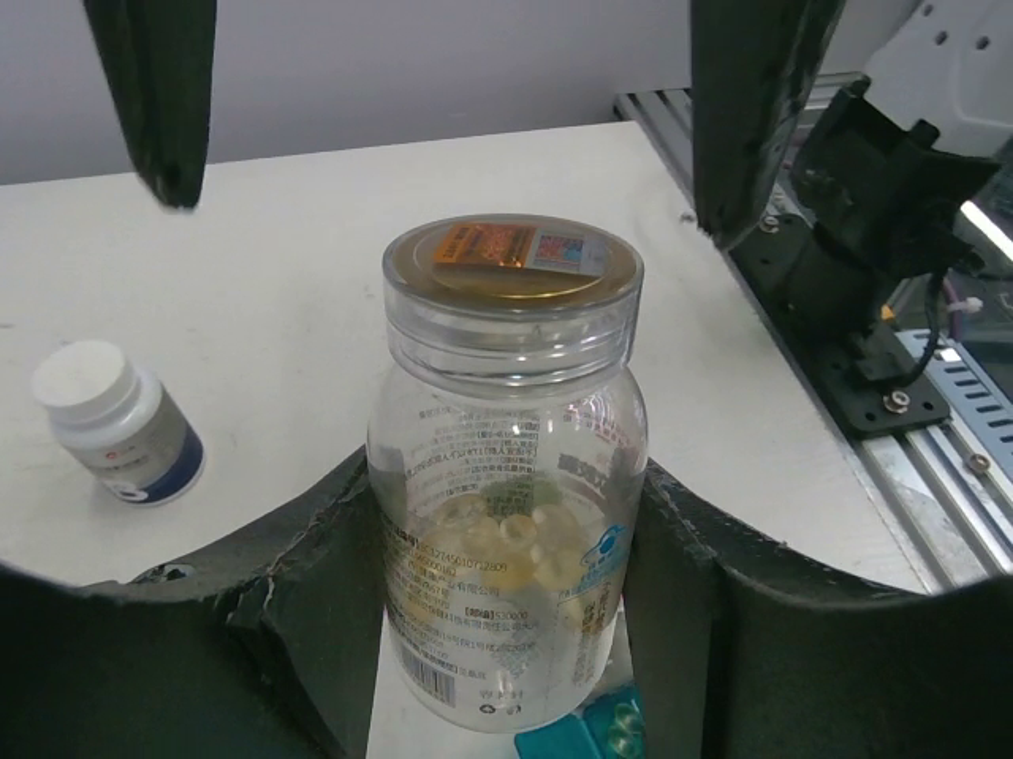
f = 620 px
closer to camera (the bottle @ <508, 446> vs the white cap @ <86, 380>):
bottle
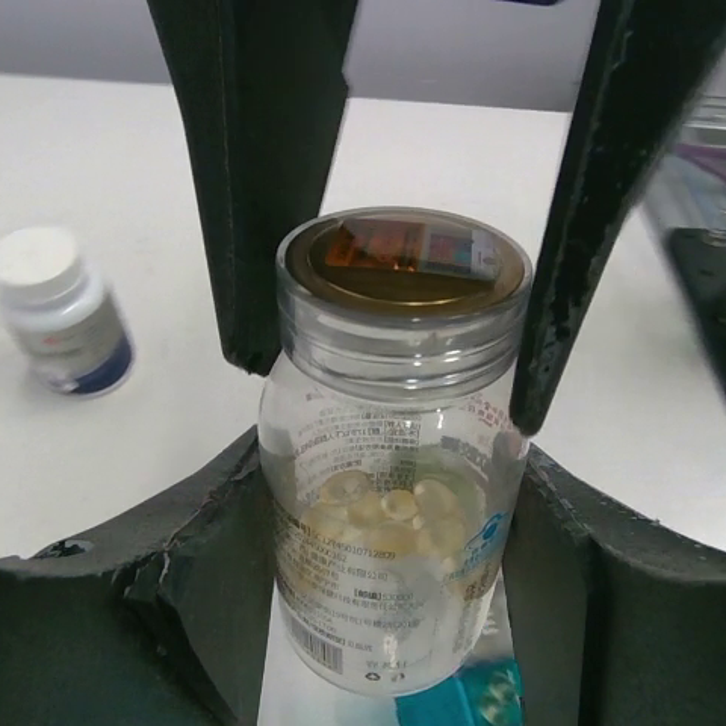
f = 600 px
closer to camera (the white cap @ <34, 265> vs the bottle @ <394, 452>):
bottle
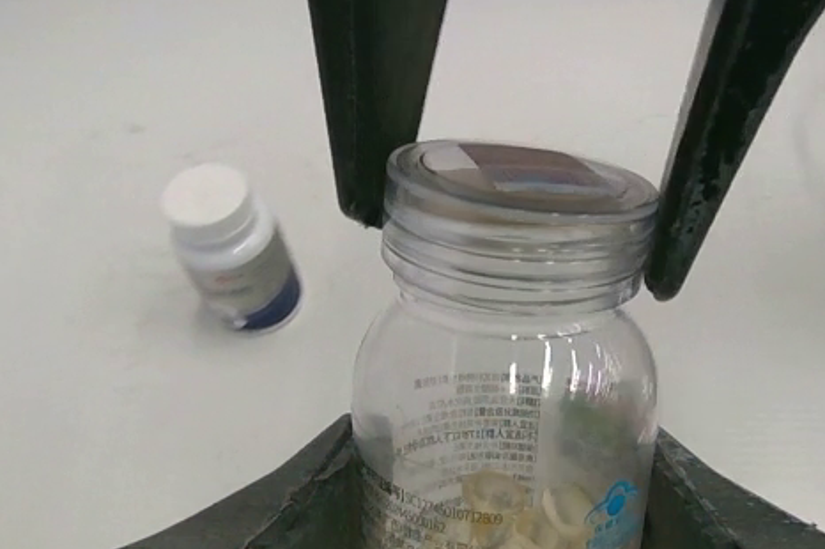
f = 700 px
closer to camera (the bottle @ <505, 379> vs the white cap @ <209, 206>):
bottle
